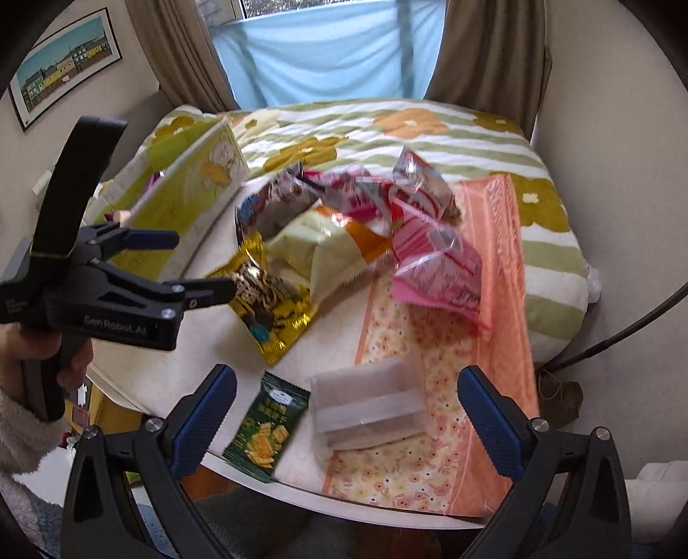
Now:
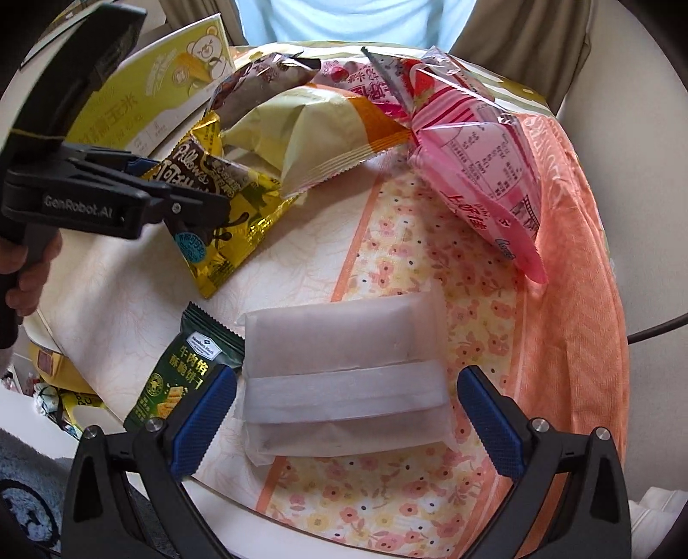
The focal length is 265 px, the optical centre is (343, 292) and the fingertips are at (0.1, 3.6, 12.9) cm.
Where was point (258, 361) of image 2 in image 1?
[321, 401]
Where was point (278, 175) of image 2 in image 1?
[307, 283]
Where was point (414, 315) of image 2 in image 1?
[402, 367]
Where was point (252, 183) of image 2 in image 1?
[297, 293]
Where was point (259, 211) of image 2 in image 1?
[301, 309]
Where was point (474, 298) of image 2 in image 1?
[441, 348]
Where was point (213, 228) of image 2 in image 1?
[271, 320]
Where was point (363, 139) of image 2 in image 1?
[359, 256]
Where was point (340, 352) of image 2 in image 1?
[364, 390]
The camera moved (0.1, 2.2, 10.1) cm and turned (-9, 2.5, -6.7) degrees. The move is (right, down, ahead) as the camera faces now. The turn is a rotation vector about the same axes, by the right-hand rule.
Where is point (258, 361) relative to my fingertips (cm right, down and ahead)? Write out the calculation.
In image 1: (321, 401)
Lens distortion: small
Corrected for the turn = (321, 401) rotated by (9, -2.5, 6.7) degrees = (301, 352)
Shift in x = 301 - 258 = 43 px
Pixels from centre = 301 - 343 = -42 px
Depth = (focal length * move right - pixels from centre * move ahead) / shift = (265 * 0.1 - (-42) * 10.1) / 43 = (26.5 - (-424.2)) / 43 = 450.7 / 43 = 10.5 cm
Right of the camera: about -3.6 cm
Down from the camera: about 2.9 cm
From the fingertips = (right, down, depth) - fingertips = (-3.6, 2.9, 10.5) - (0.1, 3.6, 12.9) = (-3.7, -0.7, -2.4) cm
Between the fingers? maybe
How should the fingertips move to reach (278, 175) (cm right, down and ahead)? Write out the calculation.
In image 1: (307, 283)
Lens distortion: too large to triangulate
Estimated depth: about 17.6 cm
Right of the camera: about -4.8 cm
Down from the camera: about -8.6 cm
From the fingertips = (right, down, depth) - fingertips = (-4.8, -8.6, 17.6) - (0.1, 3.6, 12.9) = (-4.9, -12.2, 4.7) cm
Between the fingers? no
